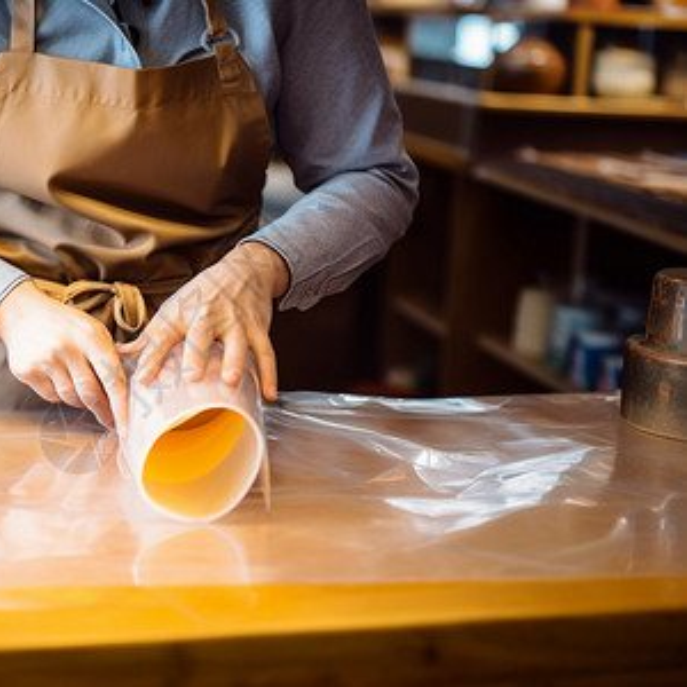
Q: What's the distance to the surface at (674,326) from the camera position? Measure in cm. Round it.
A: approximately 166cm
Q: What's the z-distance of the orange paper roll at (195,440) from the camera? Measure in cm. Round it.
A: approximately 154cm
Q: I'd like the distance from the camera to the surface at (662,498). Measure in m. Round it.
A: approximately 1.52m
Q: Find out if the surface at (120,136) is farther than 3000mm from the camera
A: nope
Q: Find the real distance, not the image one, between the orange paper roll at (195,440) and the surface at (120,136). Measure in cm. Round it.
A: approximately 33cm
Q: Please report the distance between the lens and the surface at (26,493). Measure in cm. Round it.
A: approximately 149cm
